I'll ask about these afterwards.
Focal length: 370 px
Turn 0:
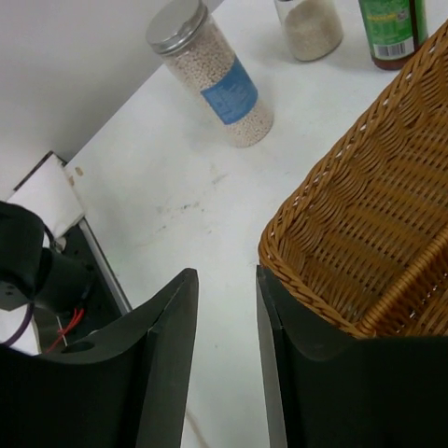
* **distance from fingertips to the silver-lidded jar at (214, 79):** 24.5 cm
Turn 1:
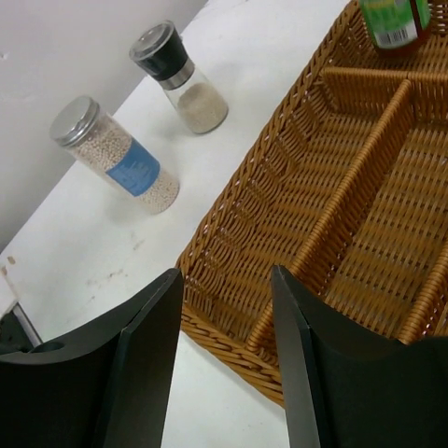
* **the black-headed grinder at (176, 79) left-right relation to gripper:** left
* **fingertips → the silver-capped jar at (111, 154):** 28.7 cm
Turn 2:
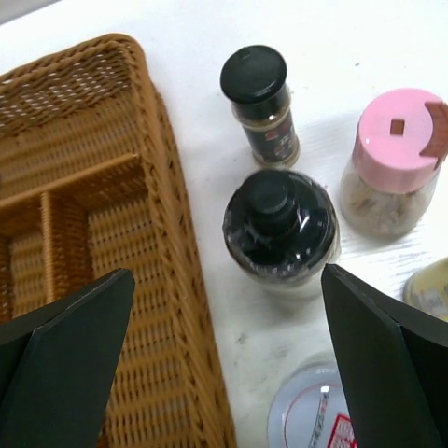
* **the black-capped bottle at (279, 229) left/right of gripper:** right
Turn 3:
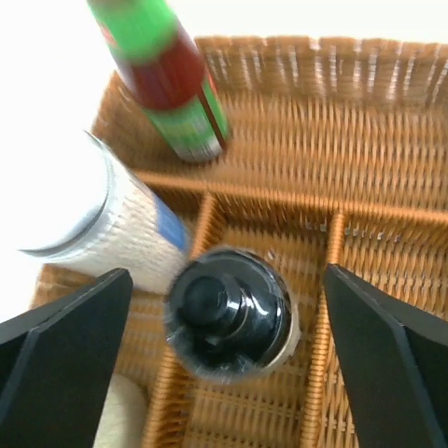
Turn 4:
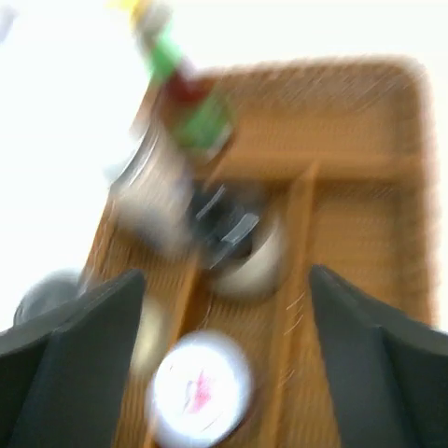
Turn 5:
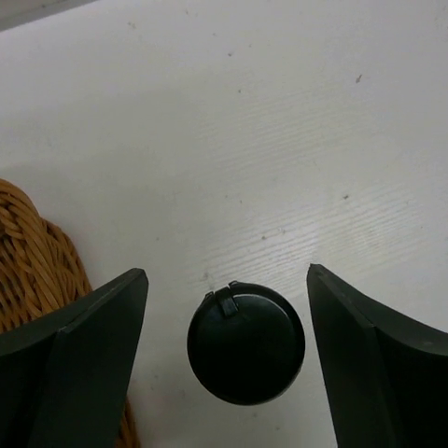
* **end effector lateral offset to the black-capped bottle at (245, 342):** 0.7 cm right
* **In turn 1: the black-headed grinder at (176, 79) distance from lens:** 43.2 cm
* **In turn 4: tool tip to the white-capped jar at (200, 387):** 10.5 cm
